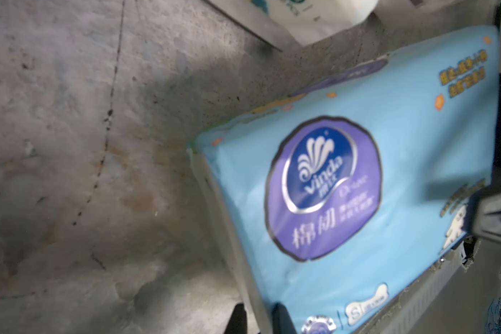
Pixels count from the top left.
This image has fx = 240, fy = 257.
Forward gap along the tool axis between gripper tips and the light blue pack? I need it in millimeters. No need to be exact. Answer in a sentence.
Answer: Along where the gripper points, the separation between its tips and the light blue pack is 15 millimetres.
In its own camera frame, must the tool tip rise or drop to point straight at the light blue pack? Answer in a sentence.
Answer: The gripper, to aim squarely at the light blue pack, must move in the image up.
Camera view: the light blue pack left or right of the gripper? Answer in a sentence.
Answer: In this image, the light blue pack sits on the gripper's right.
